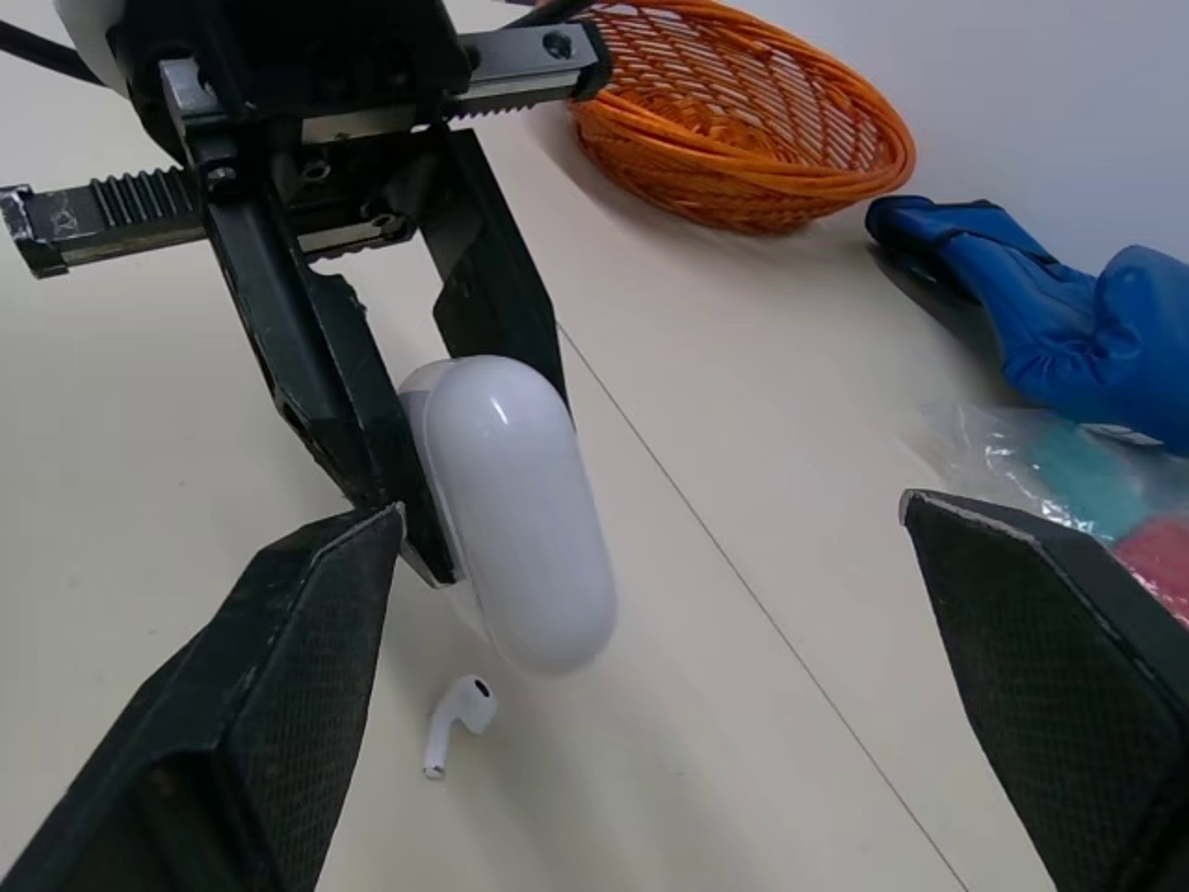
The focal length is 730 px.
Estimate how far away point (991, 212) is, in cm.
52.5
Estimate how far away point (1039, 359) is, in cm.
38.1
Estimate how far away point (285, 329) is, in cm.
11.4
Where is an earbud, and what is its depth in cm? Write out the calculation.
Position in the image: (469, 705)
Endpoints: (426, 752), (488, 688)
Span in the image = sqrt((488 - 426)^2 + (752 - 688)^2) = 89 px
True span: about 2.7 cm
Distance from the camera = focal length * true span / span in the image = 730 * 2.7 / 89 = 22.1 cm
